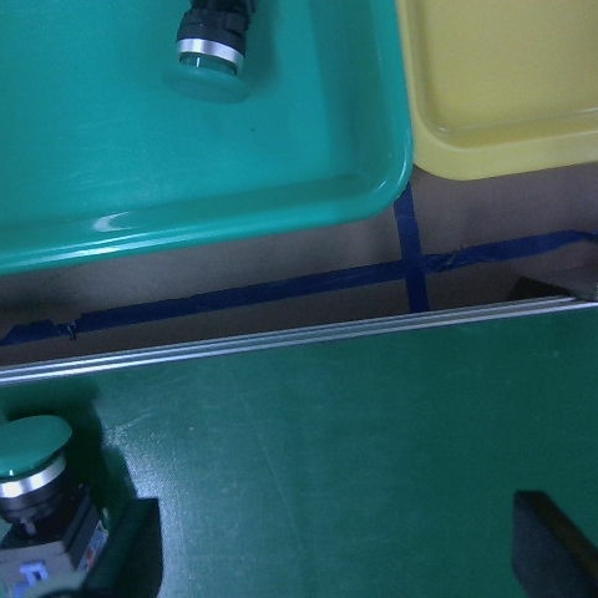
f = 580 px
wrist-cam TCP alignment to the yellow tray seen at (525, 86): right 10.1 cm / up 14.6 cm
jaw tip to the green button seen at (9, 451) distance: 13.5 cm
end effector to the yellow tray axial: 13.5 cm
